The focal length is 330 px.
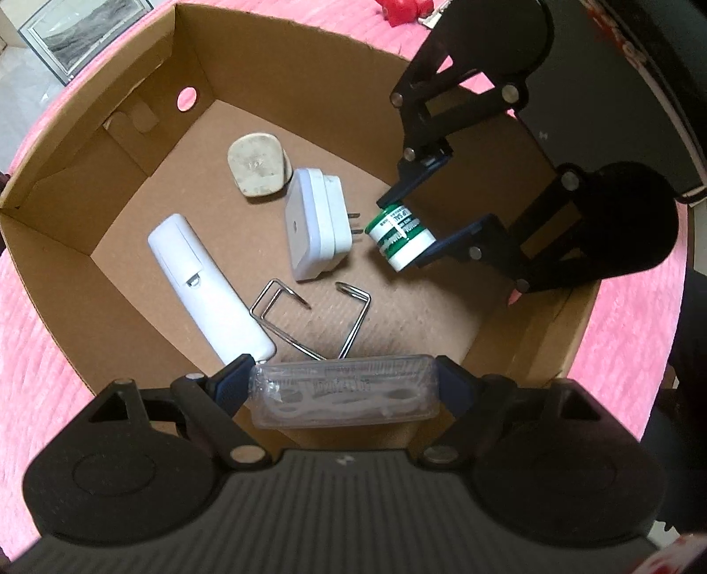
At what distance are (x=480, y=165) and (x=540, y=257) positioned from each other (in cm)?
7.1

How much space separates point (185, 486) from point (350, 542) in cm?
3.2

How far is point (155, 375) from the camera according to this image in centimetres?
16.7

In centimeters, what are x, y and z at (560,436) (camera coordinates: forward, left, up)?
(5.8, -4.9, -3.6)

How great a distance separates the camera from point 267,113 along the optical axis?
0.262 metres

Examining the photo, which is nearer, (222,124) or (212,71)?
(212,71)

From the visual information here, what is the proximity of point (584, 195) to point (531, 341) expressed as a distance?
0.075 m

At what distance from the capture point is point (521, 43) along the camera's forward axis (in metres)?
0.075

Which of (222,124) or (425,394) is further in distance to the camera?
(222,124)

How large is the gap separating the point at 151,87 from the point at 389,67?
0.634 feet

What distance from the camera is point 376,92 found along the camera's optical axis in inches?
6.75

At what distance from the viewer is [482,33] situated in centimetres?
8.4

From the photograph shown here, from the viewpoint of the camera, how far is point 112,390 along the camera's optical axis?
0.079 metres

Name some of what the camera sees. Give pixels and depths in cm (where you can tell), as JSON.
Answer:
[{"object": "open cardboard box", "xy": [132, 146], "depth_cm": 22.3}, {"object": "beige plug", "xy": [259, 170], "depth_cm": 23.2}, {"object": "white plug adapter", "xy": [316, 220], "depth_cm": 18.8}, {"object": "white remote", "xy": [207, 287], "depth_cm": 22.9}, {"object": "pink textured cloth", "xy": [44, 397]}, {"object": "bent wire clip", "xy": [309, 318]}]

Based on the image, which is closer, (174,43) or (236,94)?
(174,43)

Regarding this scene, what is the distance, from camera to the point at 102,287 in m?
0.217

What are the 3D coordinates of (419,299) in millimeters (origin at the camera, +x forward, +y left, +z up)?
(240, -55, -14)

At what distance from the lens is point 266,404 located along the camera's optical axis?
12.7cm
